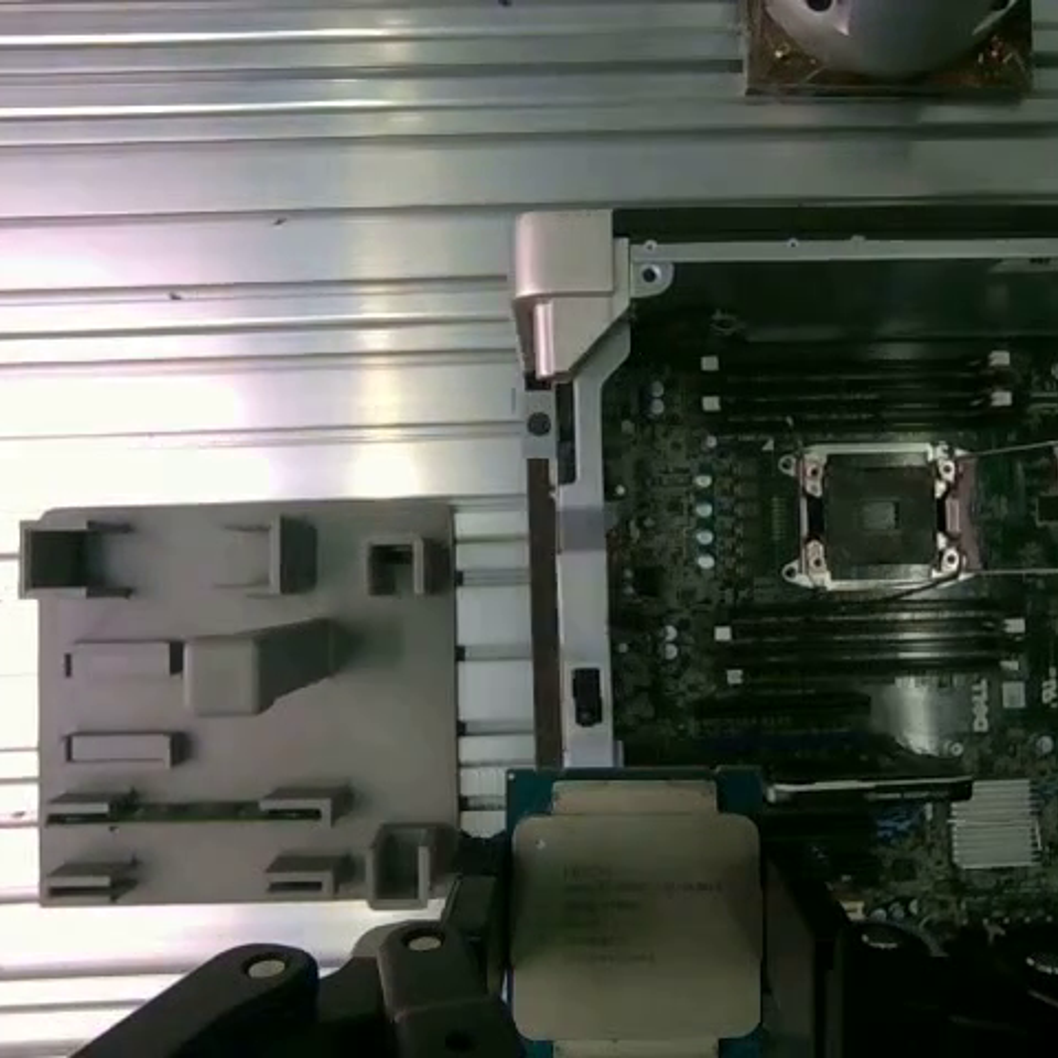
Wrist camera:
In the real world, how wide is the grey fixture plate at pixel (245, 706) in cm? No need to be exact. Number only. 22
closer one? the cpu at pixel (629, 902) / the grey fixture plate at pixel (245, 706) cpu
